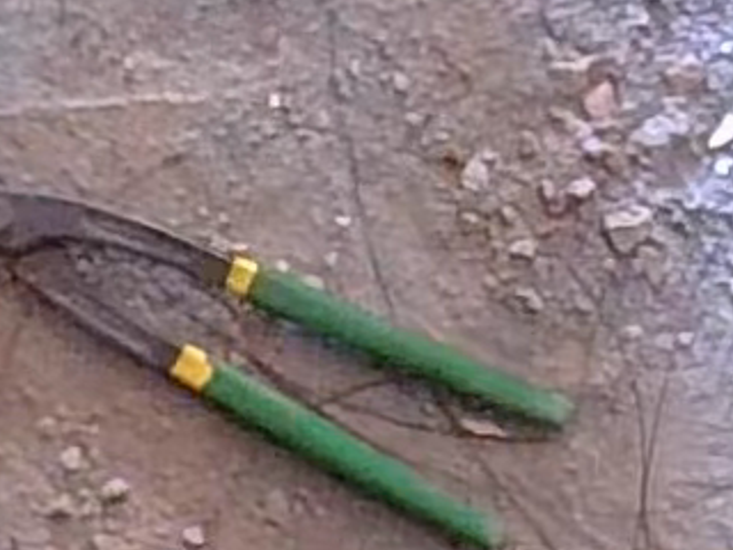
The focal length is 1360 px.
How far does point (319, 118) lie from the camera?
451 mm

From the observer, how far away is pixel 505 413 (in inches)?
18.42

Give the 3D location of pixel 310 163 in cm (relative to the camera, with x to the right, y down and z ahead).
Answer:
(-1.9, -3.7, 45.3)

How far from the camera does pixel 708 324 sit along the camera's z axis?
0.470 meters

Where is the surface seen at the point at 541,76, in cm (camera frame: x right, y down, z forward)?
(5.8, -6.6, 45.4)

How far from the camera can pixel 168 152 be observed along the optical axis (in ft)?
1.474

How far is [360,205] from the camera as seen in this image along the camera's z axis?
0.455 metres

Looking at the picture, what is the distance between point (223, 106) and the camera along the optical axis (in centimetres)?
44.9

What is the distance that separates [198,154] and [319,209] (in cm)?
4.4

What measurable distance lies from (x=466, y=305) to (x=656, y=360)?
2.74 inches

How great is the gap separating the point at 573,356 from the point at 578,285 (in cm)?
2.5

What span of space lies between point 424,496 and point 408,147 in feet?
0.394

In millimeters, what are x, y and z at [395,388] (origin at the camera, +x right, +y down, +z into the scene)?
(10, 39, 466)

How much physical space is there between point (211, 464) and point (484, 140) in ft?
0.471

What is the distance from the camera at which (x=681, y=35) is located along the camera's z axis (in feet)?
1.494

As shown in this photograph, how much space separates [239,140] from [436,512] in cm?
14.4

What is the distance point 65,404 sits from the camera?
45.6 cm

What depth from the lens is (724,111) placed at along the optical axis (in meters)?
0.459
